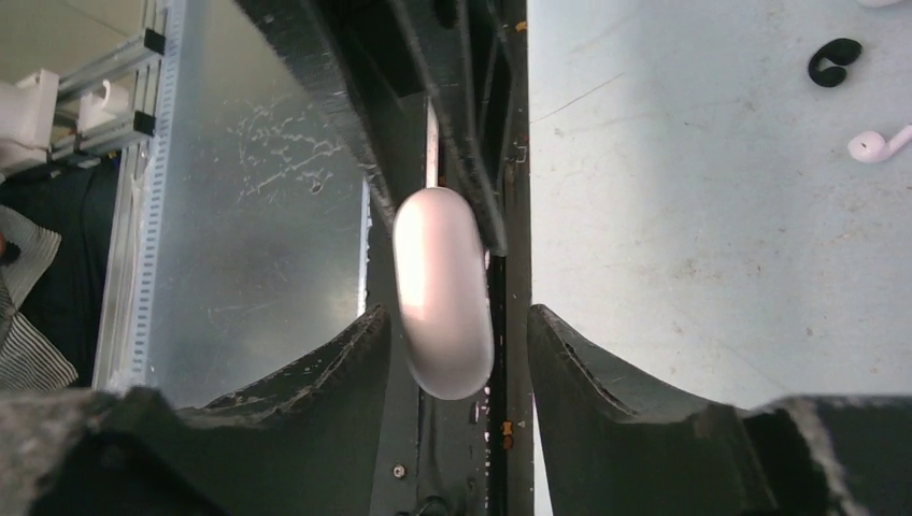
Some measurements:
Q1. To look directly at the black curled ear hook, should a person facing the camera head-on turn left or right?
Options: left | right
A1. left

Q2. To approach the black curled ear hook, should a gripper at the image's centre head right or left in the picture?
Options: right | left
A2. right

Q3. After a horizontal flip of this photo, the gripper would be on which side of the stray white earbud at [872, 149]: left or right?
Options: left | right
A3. right

